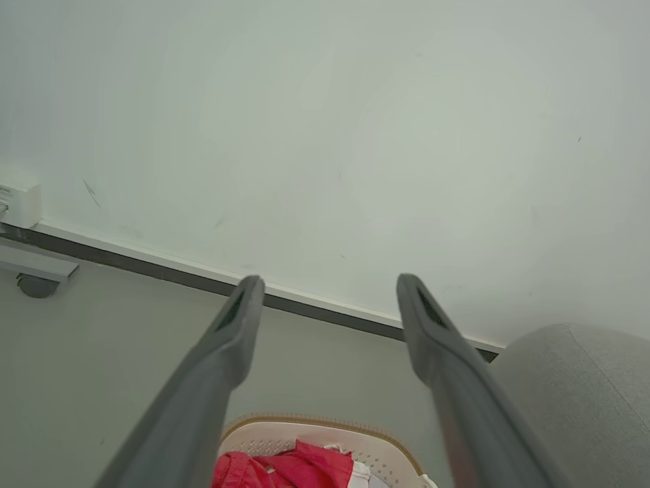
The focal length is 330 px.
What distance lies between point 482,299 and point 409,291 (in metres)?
0.839

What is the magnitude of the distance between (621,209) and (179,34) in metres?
0.942

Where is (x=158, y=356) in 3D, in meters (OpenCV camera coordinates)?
(-0.318, 0.215, 0.615)

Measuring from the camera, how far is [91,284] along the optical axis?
2.284 ft

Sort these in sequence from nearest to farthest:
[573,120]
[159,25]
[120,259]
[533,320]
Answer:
[159,25]
[573,120]
[120,259]
[533,320]

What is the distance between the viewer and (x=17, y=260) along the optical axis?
0.587m

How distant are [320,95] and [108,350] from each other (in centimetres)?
60.2

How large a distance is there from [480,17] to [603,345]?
1.882 feet

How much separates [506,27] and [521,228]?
396 millimetres

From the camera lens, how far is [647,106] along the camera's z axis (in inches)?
23.84

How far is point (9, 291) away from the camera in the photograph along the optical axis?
0.609 m

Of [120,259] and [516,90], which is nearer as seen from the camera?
[516,90]

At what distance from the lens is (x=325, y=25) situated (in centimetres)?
54.3

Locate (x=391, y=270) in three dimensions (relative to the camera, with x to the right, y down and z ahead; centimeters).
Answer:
(15.7, 6.1, 78.3)

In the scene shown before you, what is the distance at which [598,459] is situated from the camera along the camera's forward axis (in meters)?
0.418

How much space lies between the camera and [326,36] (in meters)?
0.551

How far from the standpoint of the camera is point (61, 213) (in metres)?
0.692

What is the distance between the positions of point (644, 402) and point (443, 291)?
427 mm

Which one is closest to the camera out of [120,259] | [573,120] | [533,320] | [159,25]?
[159,25]

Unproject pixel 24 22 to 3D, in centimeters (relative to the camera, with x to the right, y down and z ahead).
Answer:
(-49.5, -36.6, 52.3)

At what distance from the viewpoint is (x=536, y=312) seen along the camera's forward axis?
0.858 m

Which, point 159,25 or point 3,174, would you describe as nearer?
point 159,25
